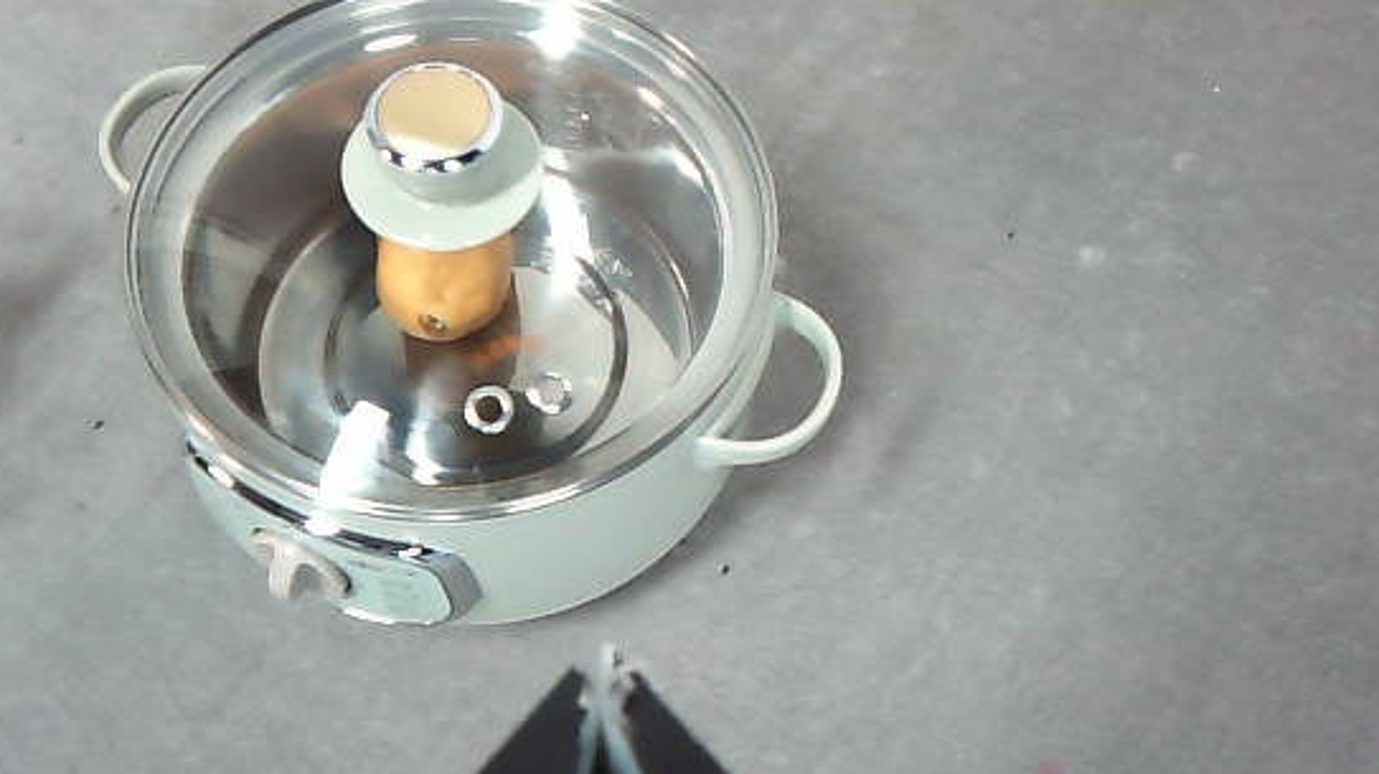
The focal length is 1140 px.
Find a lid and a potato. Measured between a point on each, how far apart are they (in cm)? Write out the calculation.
Lid: at (455, 227), depth ≈ 38.8 cm
Potato: at (445, 288), depth ≈ 44.1 cm
Gap in the image plane ≈ 1.6 cm
Depth gap = 44.1 − 38.8 = 5.3 cm
Straight-line distance = √(gap in the image plane² + depth gap²) = √(1.6² + 5.3²) = 5.5 cm
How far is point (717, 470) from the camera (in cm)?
45.9
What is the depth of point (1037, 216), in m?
0.595
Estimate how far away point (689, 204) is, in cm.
46.7
